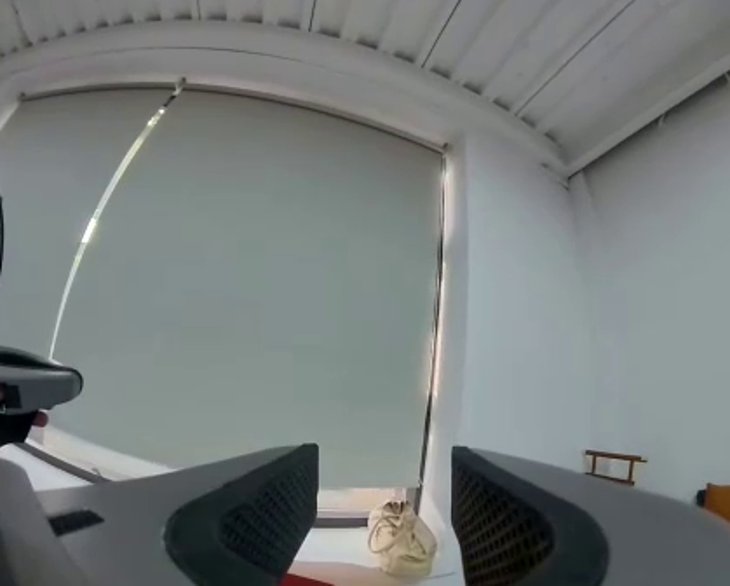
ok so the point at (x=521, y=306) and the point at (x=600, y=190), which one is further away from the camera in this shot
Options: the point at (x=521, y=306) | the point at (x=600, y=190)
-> the point at (x=600, y=190)
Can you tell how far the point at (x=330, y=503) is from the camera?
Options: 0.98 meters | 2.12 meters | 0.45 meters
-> 0.98 meters
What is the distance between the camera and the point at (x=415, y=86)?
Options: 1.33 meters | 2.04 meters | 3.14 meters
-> 1.33 meters
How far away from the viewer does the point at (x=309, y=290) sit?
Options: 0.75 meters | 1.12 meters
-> 1.12 meters
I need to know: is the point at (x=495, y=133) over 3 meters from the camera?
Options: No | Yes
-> No
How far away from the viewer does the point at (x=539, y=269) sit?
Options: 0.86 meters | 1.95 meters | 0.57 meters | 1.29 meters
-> 1.29 meters
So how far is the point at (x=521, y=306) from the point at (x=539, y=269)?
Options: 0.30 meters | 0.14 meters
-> 0.30 meters
